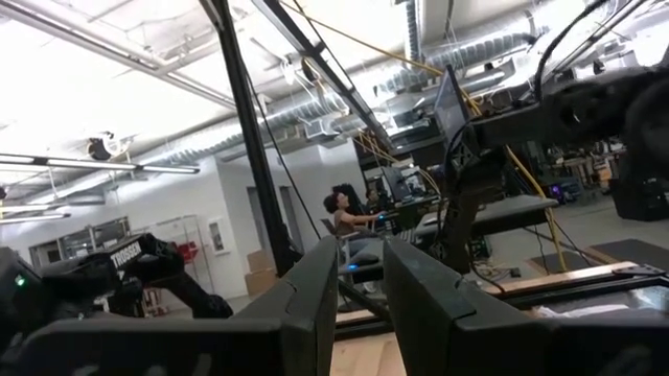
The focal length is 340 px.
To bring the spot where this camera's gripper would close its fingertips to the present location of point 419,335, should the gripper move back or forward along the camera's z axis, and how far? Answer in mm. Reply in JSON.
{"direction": "back", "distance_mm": 34}

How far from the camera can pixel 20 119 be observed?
296.7cm

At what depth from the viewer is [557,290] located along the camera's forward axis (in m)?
0.655

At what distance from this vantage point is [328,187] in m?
4.770

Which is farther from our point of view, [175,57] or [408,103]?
[408,103]

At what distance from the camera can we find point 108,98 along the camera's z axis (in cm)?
308.8

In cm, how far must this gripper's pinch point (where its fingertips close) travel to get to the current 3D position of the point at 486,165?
44.0

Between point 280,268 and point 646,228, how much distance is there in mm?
3863

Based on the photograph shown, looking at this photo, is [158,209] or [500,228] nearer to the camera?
[500,228]

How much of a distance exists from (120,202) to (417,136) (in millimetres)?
4060

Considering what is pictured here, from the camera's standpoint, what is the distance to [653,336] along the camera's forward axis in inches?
1.34

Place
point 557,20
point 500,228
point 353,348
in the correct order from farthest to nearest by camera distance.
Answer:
1. point 557,20
2. point 500,228
3. point 353,348

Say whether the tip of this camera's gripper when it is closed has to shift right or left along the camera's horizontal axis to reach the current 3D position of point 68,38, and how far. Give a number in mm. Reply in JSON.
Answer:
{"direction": "left", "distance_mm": 1671}

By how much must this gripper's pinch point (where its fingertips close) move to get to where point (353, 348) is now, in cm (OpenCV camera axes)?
(3.7, 30.7, 57.4)

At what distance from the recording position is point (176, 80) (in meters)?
2.898

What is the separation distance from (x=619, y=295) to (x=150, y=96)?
365.5 cm

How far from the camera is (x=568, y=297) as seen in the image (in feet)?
2.071

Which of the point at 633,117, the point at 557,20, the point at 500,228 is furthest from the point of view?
the point at 557,20

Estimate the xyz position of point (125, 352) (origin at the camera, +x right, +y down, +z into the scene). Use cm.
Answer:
(-2.1, 1.7, 3.5)

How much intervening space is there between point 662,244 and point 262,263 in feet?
12.863

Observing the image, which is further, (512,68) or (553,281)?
(512,68)

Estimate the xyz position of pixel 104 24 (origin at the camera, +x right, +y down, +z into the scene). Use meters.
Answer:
(-1.545, -1.114, 2.284)

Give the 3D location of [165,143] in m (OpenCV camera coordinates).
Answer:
(-2.029, -0.544, 4.146)

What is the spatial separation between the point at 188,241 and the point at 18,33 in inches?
110.69

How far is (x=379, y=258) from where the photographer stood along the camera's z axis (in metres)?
1.165

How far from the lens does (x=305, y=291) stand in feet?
0.226

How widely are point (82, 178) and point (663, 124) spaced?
205.18 inches
